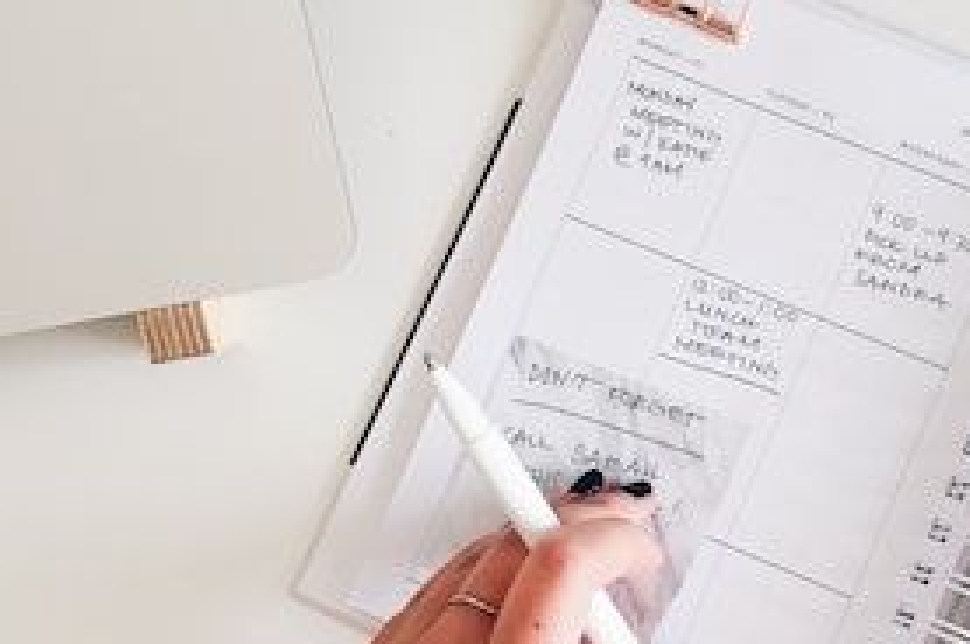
Tell me the distance from the viewpoint to the handwritten note @ (621, 442). Answer: 100.9 centimeters
the depth at point (901, 435)? Answer: 100.6 centimeters
Could you estimate how far the planner page @ (754, 341) is from the camera? Answer: 100.9 centimeters
For the log: distance between the handwritten note @ (621, 442) and the planner page @ (754, 341)? Answer: 4.7 centimeters
Is point (243, 540) in excess of 130 centimeters from the lens? Answer yes or no. Answer: no
distance point (243, 540) and point (901, 435) Answer: 18.7 centimeters
Using depth, how far is point (323, 236) from point (499, 239)? Answer: 5.7 centimeters
How far away from the viewer does point (499, 239) sit? Answer: 101.6 centimeters
